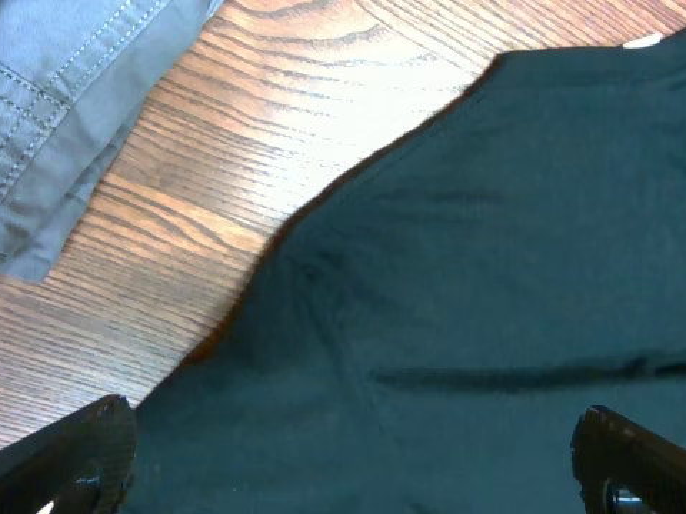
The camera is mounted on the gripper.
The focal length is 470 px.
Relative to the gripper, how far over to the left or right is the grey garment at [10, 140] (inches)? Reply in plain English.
In the left-right direction, the grey garment at [10, 140] is displaced from the claw by 4.7 in to the left.
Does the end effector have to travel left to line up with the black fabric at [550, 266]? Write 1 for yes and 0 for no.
0
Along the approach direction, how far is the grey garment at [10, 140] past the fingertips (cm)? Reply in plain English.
In the pointing direction, the distance still to close between the jaws and the grey garment at [10, 140] is 8.9 cm.
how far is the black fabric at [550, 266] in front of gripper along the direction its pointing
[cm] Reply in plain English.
Projected onto the approach axis, the distance from the fingertips to the black fabric at [550, 266] comes to 18.0 cm.
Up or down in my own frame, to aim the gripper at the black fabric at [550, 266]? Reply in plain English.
In the gripper's own frame, pointing straight at the black fabric at [550, 266] requires the gripper to move down.
